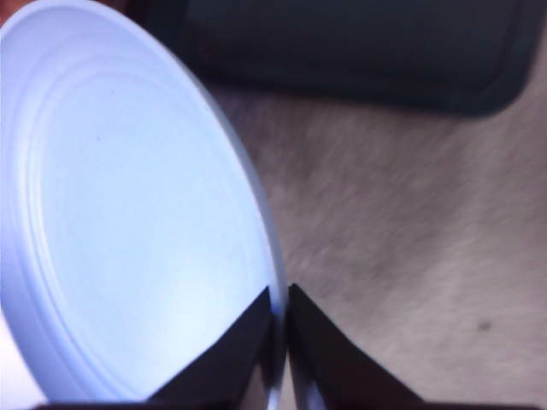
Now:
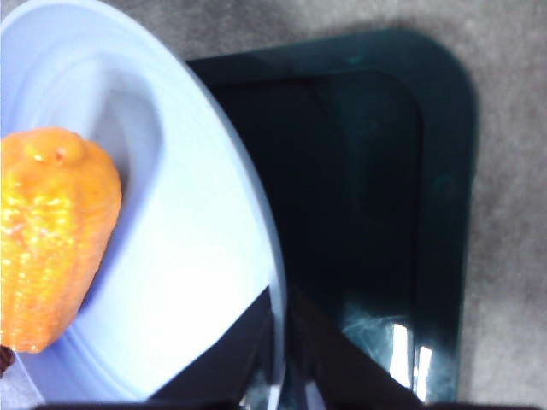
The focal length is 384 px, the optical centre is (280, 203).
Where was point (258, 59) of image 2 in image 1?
out of view
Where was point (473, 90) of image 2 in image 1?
out of view
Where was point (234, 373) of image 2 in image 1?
on the gripper
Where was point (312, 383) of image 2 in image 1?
on the gripper
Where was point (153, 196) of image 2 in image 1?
out of view
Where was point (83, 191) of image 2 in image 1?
out of view
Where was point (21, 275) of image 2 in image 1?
out of view
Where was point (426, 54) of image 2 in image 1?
out of view
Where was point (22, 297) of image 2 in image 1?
out of view
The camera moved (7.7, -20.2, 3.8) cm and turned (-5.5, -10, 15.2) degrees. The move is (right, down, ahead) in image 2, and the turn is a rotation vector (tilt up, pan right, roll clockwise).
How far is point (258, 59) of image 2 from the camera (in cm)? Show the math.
Match in image 1: out of view, so can't triangulate
Depth ≈ 12.4 cm
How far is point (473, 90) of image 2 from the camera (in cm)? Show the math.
Match in image 1: out of view, so can't triangulate
Depth ≈ 9.7 cm
